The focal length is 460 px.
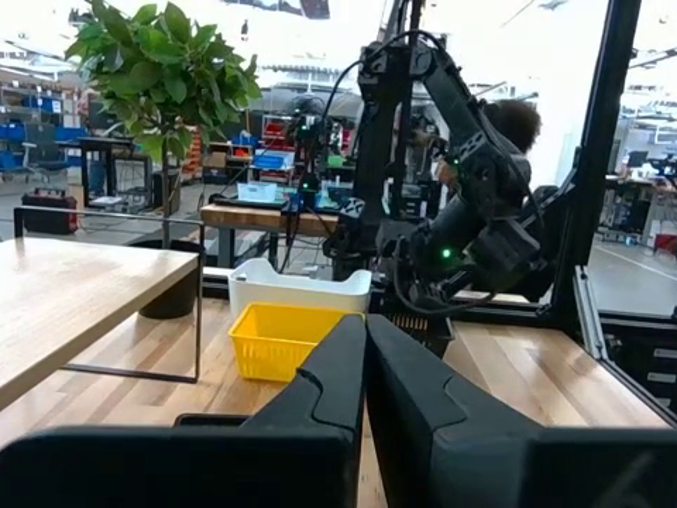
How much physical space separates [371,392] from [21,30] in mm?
5221

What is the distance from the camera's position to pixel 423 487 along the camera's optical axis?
2.52 inches

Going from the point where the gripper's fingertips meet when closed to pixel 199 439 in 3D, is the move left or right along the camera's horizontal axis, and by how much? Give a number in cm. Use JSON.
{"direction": "left", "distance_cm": 1.8}

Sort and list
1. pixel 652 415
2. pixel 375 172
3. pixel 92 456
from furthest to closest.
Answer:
1. pixel 375 172
2. pixel 652 415
3. pixel 92 456

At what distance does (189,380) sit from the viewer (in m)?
0.51

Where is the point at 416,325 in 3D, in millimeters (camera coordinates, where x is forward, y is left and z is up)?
(672, -114, -104)

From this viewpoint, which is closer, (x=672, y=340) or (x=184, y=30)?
(x=184, y=30)

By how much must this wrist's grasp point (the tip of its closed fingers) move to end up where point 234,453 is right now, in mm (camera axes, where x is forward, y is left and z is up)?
(-76, 16, 5)

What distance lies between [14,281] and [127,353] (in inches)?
9.26

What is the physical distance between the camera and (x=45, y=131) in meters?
4.41

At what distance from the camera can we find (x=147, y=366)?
0.53 meters

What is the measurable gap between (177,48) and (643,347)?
83.3cm

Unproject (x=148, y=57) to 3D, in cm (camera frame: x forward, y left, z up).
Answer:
(51.8, 21.8, 22.6)

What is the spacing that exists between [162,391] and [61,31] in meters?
4.86

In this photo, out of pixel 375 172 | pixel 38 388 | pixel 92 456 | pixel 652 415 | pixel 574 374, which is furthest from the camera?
pixel 375 172

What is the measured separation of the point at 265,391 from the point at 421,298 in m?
0.26

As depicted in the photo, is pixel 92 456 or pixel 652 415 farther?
pixel 652 415

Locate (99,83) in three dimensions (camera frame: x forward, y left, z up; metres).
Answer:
(0.546, 0.290, 0.206)

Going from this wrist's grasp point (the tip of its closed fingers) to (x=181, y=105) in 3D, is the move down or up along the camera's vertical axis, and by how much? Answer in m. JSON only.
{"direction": "up", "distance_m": 0.203}

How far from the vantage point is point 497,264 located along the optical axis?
0.59m

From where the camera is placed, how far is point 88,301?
0.32m

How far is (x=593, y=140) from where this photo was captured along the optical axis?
698mm

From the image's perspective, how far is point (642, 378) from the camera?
0.77 meters

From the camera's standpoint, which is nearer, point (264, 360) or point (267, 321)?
point (264, 360)

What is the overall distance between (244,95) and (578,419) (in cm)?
57.7

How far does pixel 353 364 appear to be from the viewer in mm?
76

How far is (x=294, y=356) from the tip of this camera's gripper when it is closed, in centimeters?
41.0
